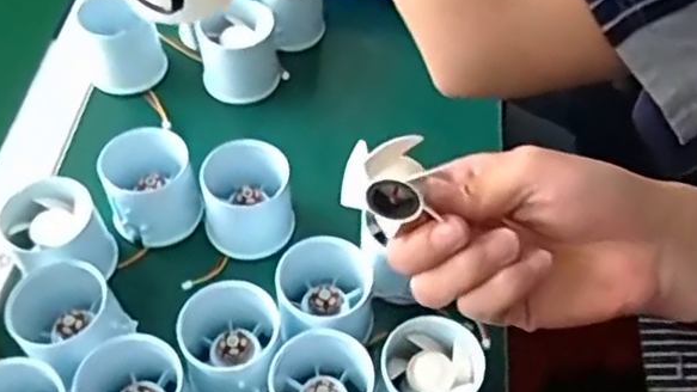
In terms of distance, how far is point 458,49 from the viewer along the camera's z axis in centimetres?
40.1

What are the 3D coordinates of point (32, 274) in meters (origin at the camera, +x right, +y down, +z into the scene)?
(-0.168, 0.042, 0.405)

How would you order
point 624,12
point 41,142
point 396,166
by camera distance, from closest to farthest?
point 396,166
point 624,12
point 41,142

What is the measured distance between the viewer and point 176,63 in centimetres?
56.3

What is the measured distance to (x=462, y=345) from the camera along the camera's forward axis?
39.4 centimetres

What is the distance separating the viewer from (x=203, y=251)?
1.574ft

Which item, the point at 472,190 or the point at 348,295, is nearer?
the point at 472,190

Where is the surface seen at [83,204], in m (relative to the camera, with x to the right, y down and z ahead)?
(-0.154, 0.005, 0.441)

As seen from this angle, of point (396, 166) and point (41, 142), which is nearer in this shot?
point (396, 166)

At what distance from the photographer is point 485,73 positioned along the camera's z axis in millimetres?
406

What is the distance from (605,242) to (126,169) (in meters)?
0.286

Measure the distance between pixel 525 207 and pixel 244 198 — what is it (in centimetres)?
19.1

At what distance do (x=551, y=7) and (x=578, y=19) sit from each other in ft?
0.048

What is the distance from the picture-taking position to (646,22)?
0.376 metres

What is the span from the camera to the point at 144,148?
46.6cm

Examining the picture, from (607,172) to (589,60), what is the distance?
8.0 cm

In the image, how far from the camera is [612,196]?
0.332 metres

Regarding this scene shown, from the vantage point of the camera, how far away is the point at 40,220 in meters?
0.436

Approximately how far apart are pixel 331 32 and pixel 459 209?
32.6 centimetres

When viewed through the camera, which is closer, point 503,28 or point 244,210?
point 503,28

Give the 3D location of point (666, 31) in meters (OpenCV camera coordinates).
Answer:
(0.163, -0.084, 0.383)

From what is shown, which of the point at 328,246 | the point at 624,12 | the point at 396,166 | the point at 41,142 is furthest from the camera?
the point at 41,142

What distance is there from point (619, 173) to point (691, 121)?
118 mm
